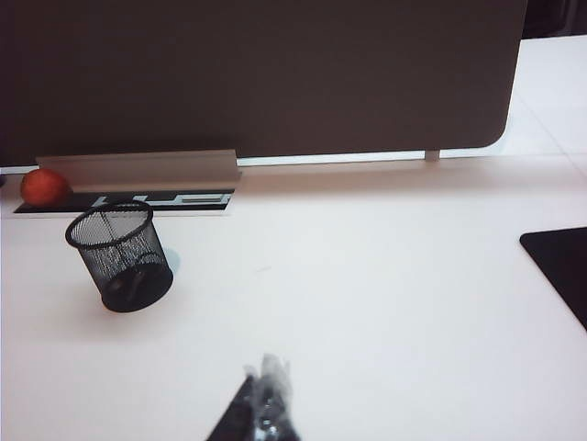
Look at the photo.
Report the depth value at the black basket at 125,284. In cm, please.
~46.2 cm
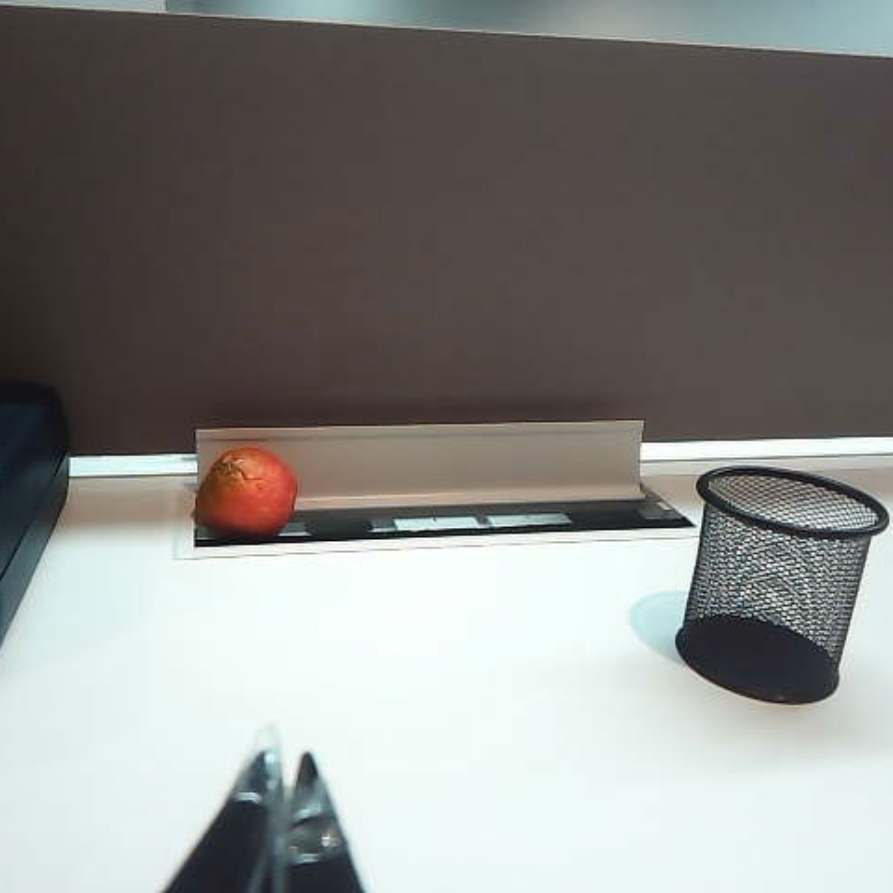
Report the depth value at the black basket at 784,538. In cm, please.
~41.0 cm
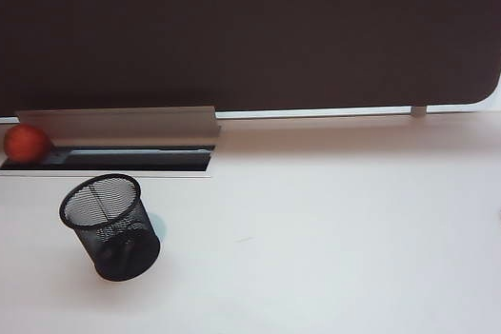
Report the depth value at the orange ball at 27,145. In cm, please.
~72.5 cm
